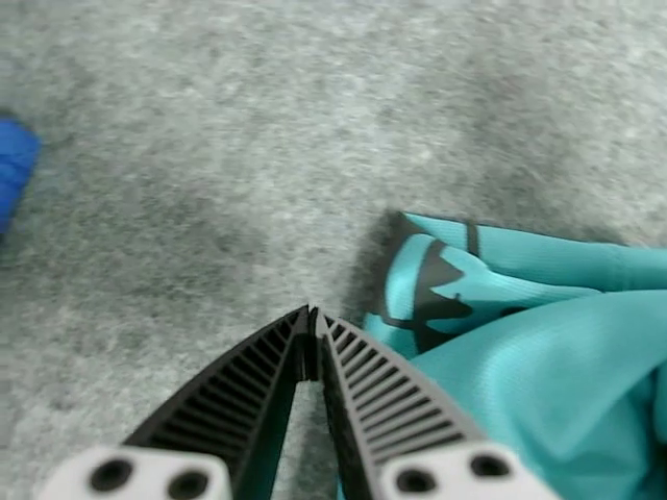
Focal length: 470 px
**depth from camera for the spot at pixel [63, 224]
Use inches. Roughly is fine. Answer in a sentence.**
From the lens, the spot at pixel [63, 224] is about 6 in away.

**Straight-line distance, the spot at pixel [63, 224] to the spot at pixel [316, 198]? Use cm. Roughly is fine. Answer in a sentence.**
The direct distance between the spot at pixel [63, 224] and the spot at pixel [316, 198] works out to 9 cm.

